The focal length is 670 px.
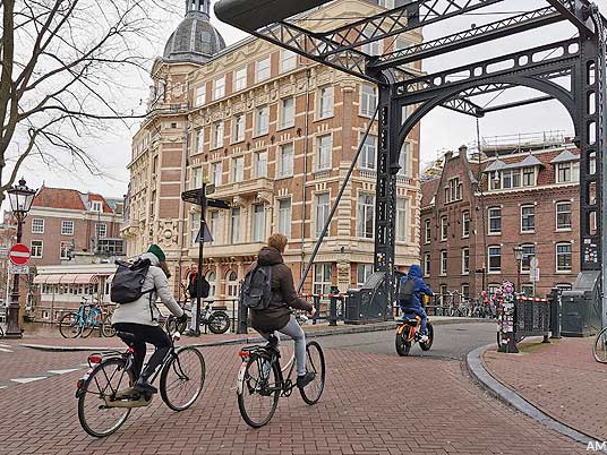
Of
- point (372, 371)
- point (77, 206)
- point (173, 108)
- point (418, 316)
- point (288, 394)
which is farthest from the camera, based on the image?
point (77, 206)

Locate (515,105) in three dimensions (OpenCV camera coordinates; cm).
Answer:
(586, -336, 1815)

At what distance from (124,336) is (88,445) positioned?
989 millimetres

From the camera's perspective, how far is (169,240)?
42.9 meters

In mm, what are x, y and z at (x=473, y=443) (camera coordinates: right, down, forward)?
(1462, 1852, 5659)

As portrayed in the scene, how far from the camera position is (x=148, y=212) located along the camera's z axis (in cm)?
4641

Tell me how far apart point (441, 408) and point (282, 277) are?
2320 mm

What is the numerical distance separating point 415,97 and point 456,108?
1422 mm

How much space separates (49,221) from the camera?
257ft

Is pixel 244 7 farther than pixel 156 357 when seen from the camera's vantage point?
Yes

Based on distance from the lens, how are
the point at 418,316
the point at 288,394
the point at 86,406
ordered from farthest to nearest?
1. the point at 418,316
2. the point at 288,394
3. the point at 86,406

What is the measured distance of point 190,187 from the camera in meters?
43.1

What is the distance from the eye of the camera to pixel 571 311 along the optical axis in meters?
13.2

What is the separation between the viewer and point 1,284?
78750 mm

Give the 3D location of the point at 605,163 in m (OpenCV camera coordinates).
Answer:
(6.21, -1.32, 13.44)

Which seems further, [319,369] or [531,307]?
[531,307]

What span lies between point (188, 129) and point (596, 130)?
3309 centimetres

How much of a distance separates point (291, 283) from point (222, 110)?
3503 cm

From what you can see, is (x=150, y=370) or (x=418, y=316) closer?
(x=150, y=370)

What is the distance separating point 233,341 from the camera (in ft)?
46.1

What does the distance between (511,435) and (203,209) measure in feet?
41.5

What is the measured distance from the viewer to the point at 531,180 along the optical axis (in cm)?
4218

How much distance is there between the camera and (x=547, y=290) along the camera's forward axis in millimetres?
39520
